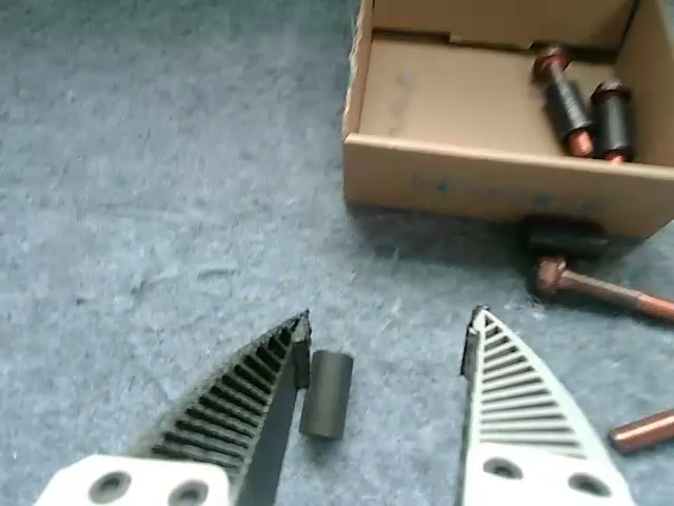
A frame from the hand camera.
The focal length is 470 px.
the surface at <348, 104> depth from viewpoint	8.2 in.
the surface at <405, 45> depth from viewpoint	11.7 in.
shallower of the surface at <385, 71> and the surface at <30, 453>	The surface at <30, 453>.
farther item, the surface at <221, 247> vs the short loose sleeve at <328, 393>	The surface at <221, 247>.
the bare bolt at <600, 290> depth value	8.3 in.
direct distance the bare bolt at <600, 290>–the short loose sleeve at <328, 393>	5.0 in.
true distance the surface at <385, 71> to the surface at <221, 247>	5.8 in.
